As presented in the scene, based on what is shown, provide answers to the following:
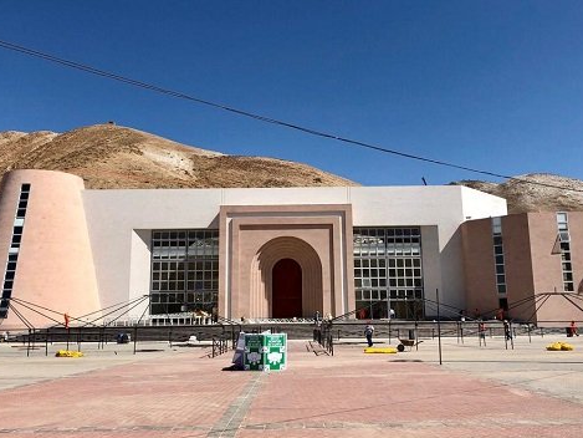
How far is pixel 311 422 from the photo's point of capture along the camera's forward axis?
8.72 metres

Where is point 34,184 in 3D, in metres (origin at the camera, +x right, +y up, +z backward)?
(-19.55, 2.59, -41.55)

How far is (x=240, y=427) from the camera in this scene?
834cm

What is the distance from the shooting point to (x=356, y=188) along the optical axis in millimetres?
43636

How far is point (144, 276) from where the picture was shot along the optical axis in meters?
43.6

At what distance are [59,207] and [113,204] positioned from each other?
4.07m

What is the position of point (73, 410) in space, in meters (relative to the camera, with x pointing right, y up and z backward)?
(-4.07, -3.57, -10.22)

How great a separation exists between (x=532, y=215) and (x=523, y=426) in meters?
34.8

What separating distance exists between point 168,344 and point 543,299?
25792 mm

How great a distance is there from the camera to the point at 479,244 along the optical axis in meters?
41.5

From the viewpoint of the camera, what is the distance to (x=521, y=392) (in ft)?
37.8

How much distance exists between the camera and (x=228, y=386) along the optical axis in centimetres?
1348

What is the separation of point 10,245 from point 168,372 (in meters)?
27.8

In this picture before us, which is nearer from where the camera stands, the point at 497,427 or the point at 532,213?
the point at 497,427

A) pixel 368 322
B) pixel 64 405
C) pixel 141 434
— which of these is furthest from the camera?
pixel 368 322

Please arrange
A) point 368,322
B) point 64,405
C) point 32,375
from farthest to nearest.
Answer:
point 368,322, point 32,375, point 64,405

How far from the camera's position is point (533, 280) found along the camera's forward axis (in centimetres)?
3845

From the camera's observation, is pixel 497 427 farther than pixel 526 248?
No

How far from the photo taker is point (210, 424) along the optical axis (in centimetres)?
857

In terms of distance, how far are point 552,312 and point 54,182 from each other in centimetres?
3808

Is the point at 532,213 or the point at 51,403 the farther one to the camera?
the point at 532,213

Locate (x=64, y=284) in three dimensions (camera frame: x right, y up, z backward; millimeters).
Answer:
(-16366, -4700, -39328)

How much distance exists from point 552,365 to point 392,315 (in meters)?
25.5
